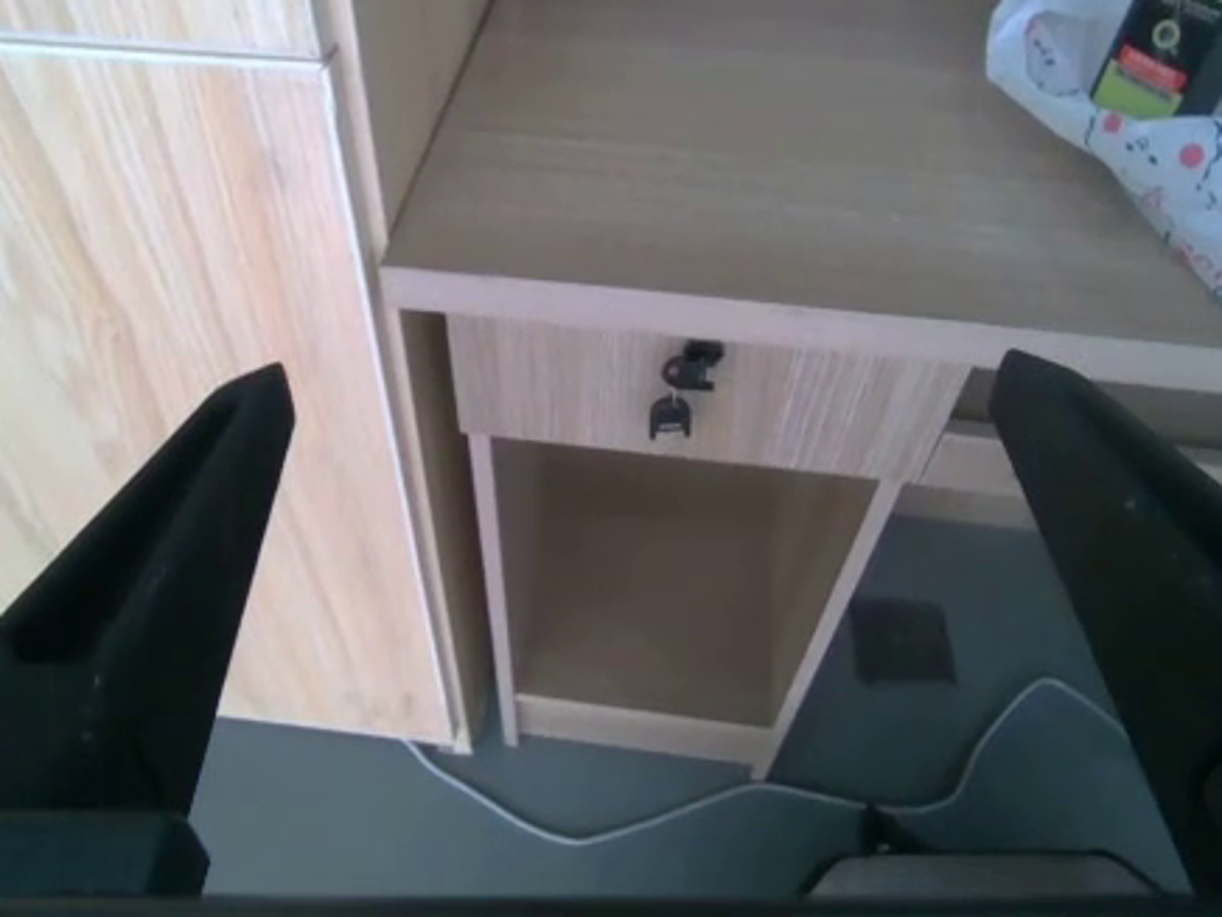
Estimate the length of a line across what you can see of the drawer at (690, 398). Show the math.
Physical span ≈ 28.9 cm
Opposite edges: (455, 375), (943, 424)
Span in pixels = sqrt((943 - 455)^2 + (424 - 375)^2) = 490 px
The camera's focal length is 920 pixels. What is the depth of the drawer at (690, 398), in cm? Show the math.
Distance from the camera = focal length * physical span / span in pixels = 920 * 28.9 / 490 = 54.3 cm
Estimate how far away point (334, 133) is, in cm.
42.4
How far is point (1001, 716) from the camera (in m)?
1.055
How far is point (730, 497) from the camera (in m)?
1.098
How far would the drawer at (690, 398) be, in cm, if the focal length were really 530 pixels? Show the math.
Distance from the camera = focal length * physical span / span in pixels = 530 * 28.9 / 490 = 31.3 cm
